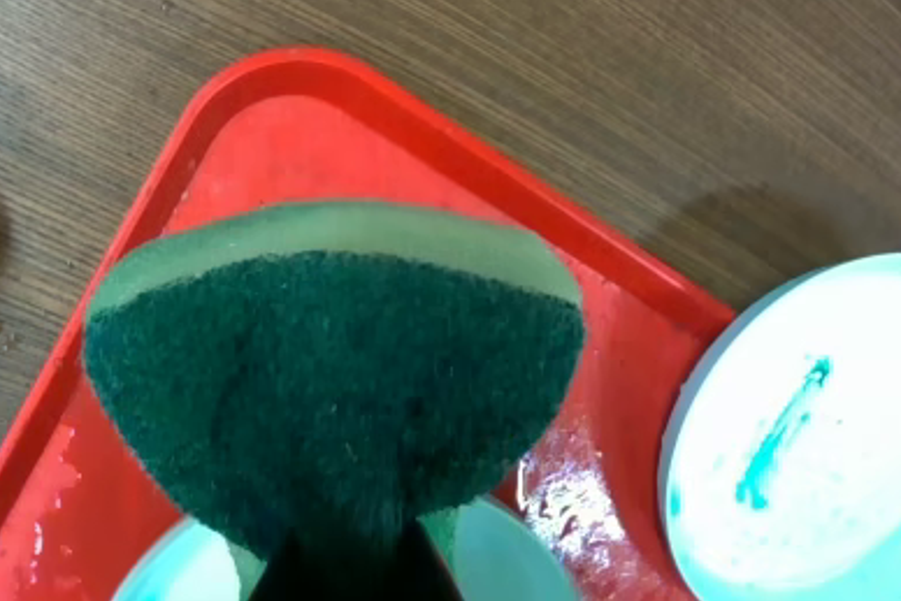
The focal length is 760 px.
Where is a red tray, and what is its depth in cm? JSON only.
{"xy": [300, 128], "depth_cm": 27.6}
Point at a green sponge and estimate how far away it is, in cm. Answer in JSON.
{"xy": [337, 339], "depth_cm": 8.0}
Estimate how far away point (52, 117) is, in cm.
25.5
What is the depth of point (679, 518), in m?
0.331
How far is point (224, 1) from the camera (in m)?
0.266
